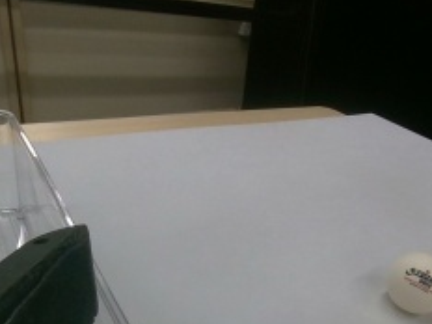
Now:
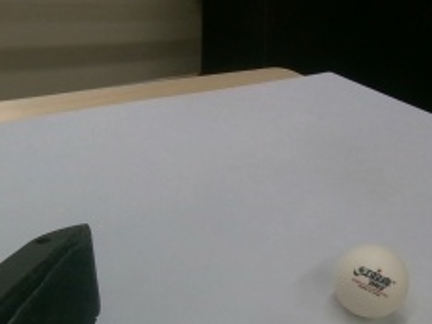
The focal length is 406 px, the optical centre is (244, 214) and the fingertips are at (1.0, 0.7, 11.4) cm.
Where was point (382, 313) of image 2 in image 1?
[429, 309]
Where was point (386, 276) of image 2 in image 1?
out of view
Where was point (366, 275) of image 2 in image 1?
[417, 275]
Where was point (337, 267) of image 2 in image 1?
[389, 270]
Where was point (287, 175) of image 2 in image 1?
[338, 198]
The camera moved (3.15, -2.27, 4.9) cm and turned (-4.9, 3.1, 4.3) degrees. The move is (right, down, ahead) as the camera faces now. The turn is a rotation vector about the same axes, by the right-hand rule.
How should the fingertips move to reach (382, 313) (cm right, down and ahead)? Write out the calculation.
In image 1: (429, 309)
Lens distortion: small
Without the rotation = (429, 309) rotated by (4.9, -3.1, -4.3) degrees = (406, 259)
Disparity in y = 259 − 313 = -54 px
Pixels from centre = 259 − 214 = 45 px
Depth = (focal length × move down − pixels from centre × move ahead) ÷ disparity = (406 × (-2.27) − 45 × 4.9) ÷ (-54) = (-921.62 − 220.5) ÷ (-54) = -1142.12 ÷ (-54) = 21.2 cm
Right of the camera = (x − centre x) × depth ÷ focal length = (382 − 244) × 21.2 ÷ 406 = 7.2 cm
Down from the camera = (y − centre y) × depth ÷ focal length = (313 − 214) × 21.2 ÷ 406 = 5.2 cm
From the fingertips = (right, down, depth) − fingertips = (7.2, 5.2, 21.2) − (1.0, 0.7, 11.4) = (6.2, 4.5, 9.8) cm
Between the fingers? no
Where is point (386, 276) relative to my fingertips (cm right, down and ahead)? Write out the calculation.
In image 1: out of view, so can't triangulate
Estimated depth ≈ 20.3 cm
Right of the camera = (x − centre x) × depth ÷ focal length = (386 − 244) × 20.3 ÷ 406 = 7.1 cm
Down from the camera = (y − centre y) × depth ÷ focal length = (276 − 214) × 20.3 ÷ 406 = 3.1 cm
From the fingertips = (right, down, depth) − fingertips = (7.1, 3.1, 20.3) − (1.0, 0.7, 11.4) = (6.1, 2.4, 8.9) cm
Between the fingers? no
